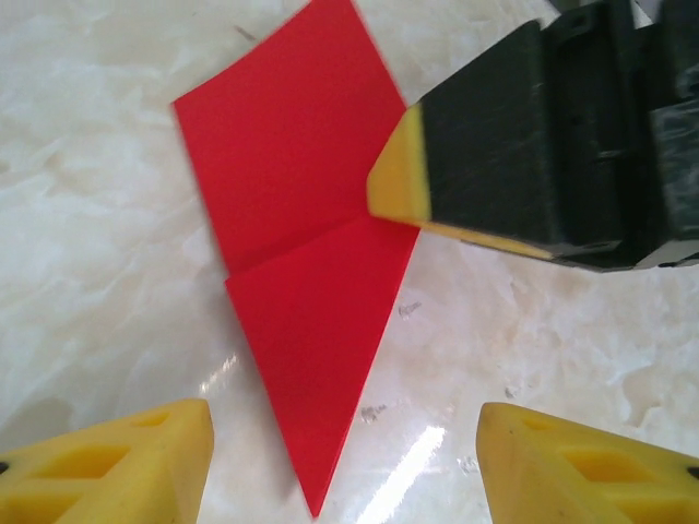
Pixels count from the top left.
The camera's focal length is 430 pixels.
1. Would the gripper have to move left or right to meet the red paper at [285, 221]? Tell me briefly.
The red paper at [285, 221]? left.
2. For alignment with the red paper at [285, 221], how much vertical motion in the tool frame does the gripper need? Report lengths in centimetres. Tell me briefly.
Offset is 0.9 cm up.
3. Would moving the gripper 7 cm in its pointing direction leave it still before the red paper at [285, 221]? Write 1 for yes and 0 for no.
1
